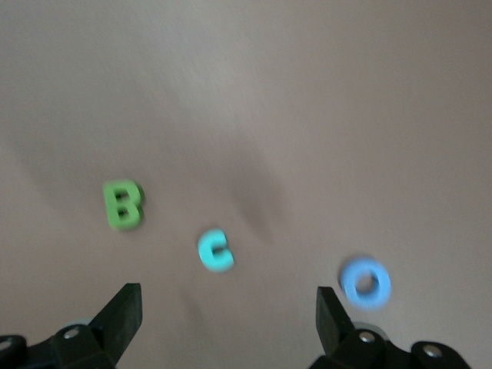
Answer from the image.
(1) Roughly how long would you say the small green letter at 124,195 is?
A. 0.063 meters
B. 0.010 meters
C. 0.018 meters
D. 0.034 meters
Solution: D
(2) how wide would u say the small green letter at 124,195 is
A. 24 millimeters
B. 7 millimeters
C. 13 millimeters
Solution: A
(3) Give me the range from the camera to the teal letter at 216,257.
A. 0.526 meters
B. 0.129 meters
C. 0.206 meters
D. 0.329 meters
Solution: C
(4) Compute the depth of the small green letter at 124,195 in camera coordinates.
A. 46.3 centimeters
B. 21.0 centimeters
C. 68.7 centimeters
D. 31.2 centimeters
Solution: B
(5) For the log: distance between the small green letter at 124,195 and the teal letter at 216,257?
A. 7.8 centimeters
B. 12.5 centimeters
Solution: A
